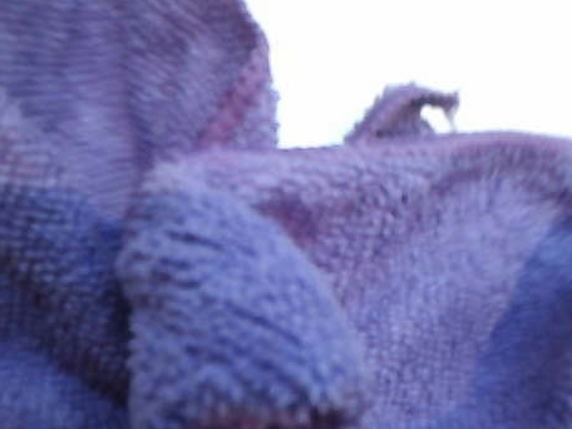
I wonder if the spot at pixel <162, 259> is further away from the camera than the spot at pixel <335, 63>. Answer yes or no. No.
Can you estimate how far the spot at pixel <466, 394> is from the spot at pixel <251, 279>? 5.6 centimeters.
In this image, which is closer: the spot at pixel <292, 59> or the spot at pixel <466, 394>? The spot at pixel <466, 394>.
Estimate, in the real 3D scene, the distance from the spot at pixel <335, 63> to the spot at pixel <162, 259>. 8.7 centimeters.
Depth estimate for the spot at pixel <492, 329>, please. 12.0 centimeters.
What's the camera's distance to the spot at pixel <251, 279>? 8.1 centimeters.
